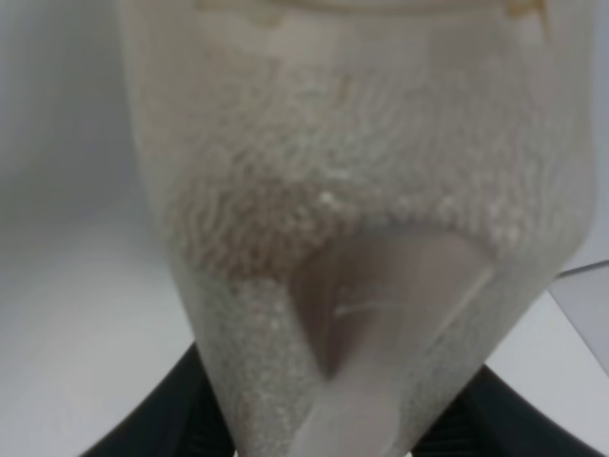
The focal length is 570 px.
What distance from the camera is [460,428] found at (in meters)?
0.086

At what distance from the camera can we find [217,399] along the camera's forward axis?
0.092 metres

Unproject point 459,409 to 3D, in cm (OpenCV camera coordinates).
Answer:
(2.4, 2.7, 8.7)

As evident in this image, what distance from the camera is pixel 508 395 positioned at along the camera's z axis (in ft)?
0.290

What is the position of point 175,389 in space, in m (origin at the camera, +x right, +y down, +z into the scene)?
(-0.020, 0.025, 0.090)

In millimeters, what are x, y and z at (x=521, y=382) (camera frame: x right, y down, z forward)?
(125, 85, 330)

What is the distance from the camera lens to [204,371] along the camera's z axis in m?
0.094

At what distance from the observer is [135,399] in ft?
0.720

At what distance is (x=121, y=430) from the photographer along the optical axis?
0.260 feet

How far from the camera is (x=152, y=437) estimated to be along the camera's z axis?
0.077 metres

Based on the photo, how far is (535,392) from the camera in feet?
1.089

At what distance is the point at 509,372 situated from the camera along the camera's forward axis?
32.8 cm
